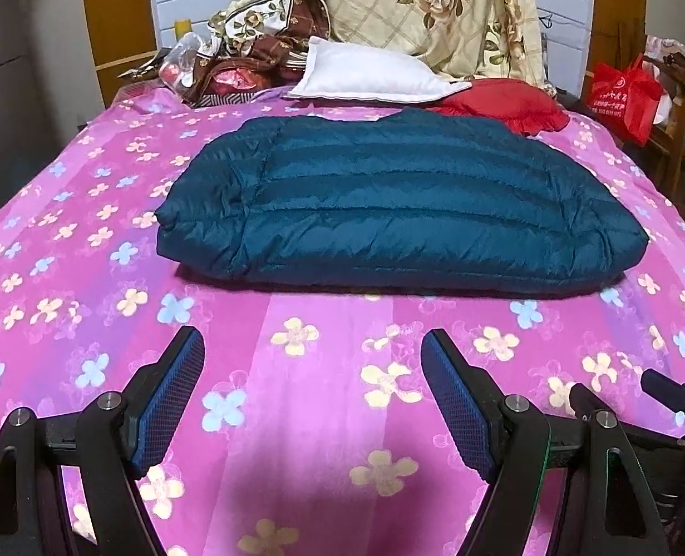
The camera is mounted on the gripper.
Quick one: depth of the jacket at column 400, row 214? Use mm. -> about 298 mm
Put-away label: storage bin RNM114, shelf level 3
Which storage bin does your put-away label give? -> The label gives storage bin RNM114.
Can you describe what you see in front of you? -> A dark teal padded item lies folded on a bed with a pink and purple flowered cover, with pillows and piled fabrics behind it and black gripper fingers in the foreground.
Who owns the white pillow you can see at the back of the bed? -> I can't tell who owns it from the photo.
